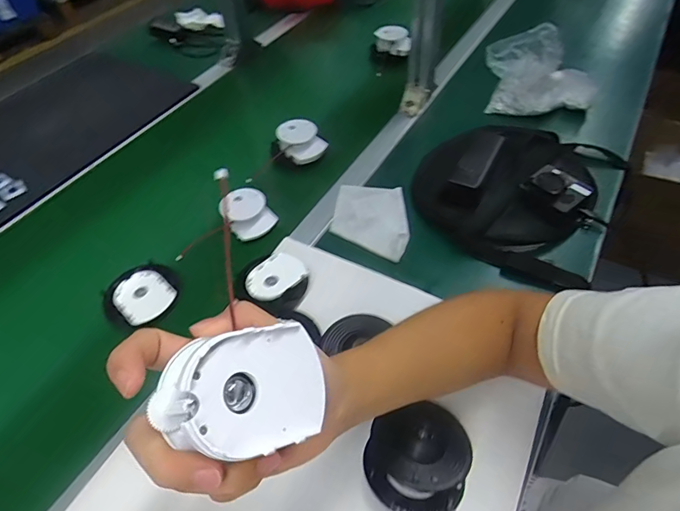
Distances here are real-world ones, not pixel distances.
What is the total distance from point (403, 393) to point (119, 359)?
0.214 meters

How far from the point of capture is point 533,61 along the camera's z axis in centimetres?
74.9

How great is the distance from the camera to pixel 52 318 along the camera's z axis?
0.859m

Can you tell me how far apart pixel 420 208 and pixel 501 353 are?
0.925ft

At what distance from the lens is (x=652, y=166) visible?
1.391 metres

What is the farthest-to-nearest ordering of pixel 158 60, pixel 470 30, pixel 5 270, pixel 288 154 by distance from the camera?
pixel 470 30
pixel 158 60
pixel 5 270
pixel 288 154

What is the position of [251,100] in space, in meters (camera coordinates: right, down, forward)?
(-0.247, -0.432, 1.207)

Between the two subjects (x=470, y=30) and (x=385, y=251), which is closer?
(x=385, y=251)

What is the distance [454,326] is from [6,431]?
0.848 meters

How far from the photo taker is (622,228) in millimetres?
1231

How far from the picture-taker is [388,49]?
36.82 inches

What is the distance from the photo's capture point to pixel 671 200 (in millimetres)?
1229

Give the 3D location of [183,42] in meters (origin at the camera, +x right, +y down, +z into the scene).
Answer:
(-0.377, -0.515, 1.044)

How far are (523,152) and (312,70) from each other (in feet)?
2.447

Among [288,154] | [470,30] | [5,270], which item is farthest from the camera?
[470,30]

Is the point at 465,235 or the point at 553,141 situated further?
the point at 553,141

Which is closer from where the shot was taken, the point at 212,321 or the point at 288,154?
the point at 212,321

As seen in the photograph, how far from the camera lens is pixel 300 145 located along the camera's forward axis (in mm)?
712

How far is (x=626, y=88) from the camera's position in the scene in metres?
0.992

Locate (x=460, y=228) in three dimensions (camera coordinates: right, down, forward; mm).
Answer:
(173, -38, 618)

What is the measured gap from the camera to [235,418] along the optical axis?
204 mm

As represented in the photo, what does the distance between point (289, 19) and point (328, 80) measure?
21.6cm

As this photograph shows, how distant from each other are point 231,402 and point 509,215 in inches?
20.47
